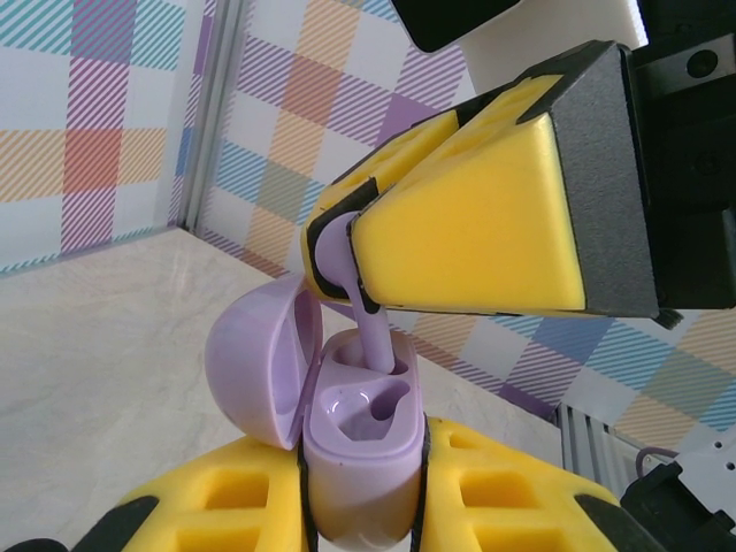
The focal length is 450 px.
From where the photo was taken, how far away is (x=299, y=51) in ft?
2.347

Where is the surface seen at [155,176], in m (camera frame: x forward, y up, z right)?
(0.751, 0.169, -0.344)

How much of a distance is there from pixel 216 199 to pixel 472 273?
2.761ft

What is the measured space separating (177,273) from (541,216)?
676mm

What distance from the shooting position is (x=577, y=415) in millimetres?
708

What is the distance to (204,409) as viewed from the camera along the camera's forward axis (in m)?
0.468

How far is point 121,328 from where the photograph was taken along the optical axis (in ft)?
1.746

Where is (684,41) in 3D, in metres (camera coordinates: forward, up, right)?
(0.107, 0.056, 0.077)

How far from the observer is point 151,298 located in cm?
60.1

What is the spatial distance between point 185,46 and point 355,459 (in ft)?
2.553

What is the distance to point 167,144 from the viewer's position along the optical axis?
74.5 centimetres

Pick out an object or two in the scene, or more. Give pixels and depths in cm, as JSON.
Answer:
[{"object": "lilac earbud", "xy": [372, 335], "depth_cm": 8.5}, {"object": "charging case", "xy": [359, 443], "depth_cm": 6.8}]

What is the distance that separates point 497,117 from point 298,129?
2.340 ft

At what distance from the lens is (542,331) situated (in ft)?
2.321

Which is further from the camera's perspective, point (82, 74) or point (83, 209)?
point (83, 209)

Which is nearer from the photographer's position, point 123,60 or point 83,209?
point 123,60

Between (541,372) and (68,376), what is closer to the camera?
(68,376)

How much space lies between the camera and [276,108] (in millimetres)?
758
